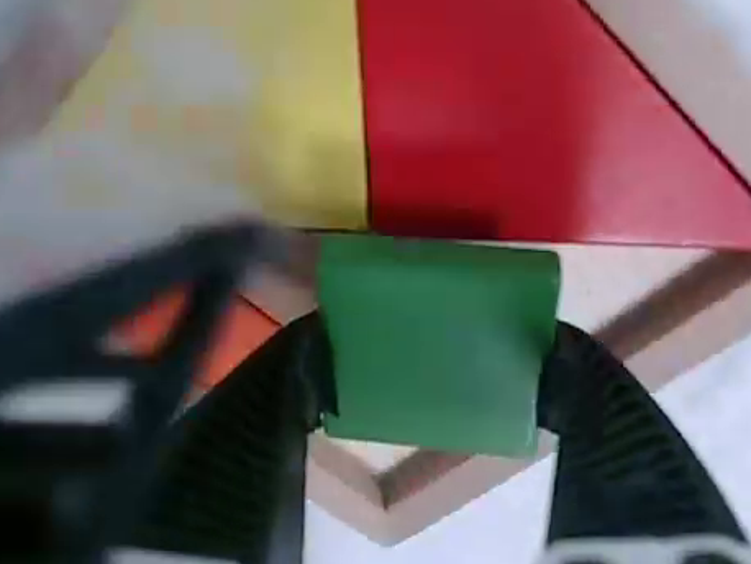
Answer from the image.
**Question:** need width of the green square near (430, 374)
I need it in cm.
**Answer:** Approx. 3.4 cm.

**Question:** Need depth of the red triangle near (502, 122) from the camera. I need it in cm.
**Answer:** Approx. 10.6 cm.

